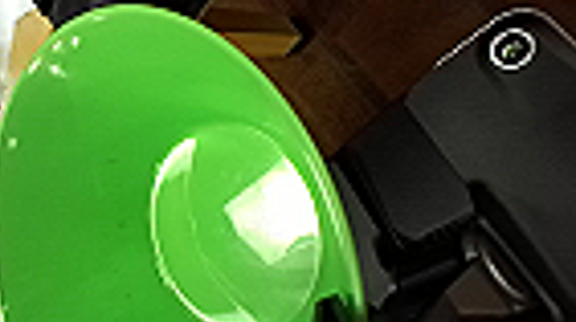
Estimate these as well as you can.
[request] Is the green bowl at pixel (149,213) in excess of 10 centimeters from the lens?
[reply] Yes.
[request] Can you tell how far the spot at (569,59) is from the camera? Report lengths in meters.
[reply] Approx. 0.473 meters.
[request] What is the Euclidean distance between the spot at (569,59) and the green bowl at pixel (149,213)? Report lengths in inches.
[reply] Approx. 21.2 inches.
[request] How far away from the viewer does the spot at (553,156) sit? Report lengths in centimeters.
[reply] Approx. 50.6 centimeters.
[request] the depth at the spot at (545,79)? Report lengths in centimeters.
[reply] Approx. 49.4 centimeters.
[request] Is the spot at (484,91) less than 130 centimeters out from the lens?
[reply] Yes.
